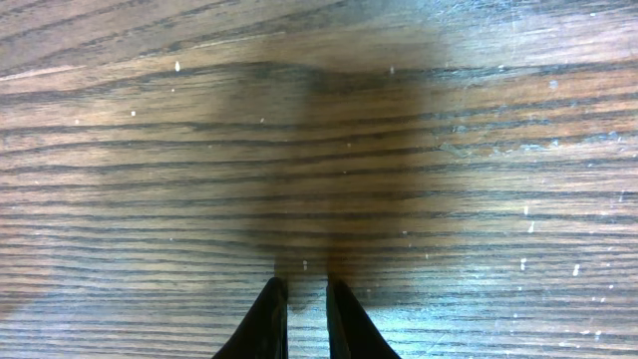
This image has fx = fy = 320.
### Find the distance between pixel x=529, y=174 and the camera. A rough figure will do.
The camera depth at pixel x=529, y=174 is 8 cm.

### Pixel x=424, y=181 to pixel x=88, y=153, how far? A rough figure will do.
Pixel x=424, y=181 and pixel x=88, y=153 sit about 10 cm from each other.

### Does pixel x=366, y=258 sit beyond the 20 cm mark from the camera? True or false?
False

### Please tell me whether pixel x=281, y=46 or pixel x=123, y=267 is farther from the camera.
Depth comparison of pixel x=281, y=46 and pixel x=123, y=267: the farther is pixel x=123, y=267.

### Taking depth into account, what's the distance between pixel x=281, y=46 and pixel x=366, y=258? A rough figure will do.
The Euclidean distance from pixel x=281, y=46 to pixel x=366, y=258 measures 6 cm.

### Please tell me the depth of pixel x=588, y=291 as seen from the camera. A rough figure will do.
Measured from the camera, pixel x=588, y=291 is 9 cm away.

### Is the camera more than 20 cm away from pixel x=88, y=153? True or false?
False

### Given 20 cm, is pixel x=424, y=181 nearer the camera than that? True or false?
True

